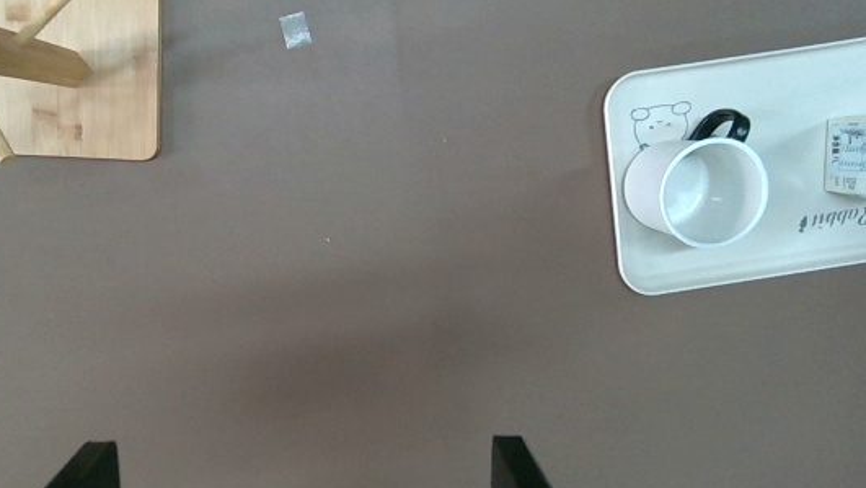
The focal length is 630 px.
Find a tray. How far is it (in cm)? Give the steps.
Location: (791, 92)
Opposite edges: (728, 59), (760, 277)
Apparent size = √((760 − 728)² + (277 − 59)²) = 220 px
Actual size ≈ 21.9 cm
Depth = focal length × actual size / apparent size = 630 × 21.9 / 220 = 62.7 cm
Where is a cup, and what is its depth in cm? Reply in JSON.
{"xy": [697, 190], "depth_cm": 61.8}
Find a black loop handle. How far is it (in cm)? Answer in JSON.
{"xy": [723, 116], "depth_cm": 58.5}
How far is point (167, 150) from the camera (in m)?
0.602
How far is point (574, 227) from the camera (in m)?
0.621
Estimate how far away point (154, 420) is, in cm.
63.5
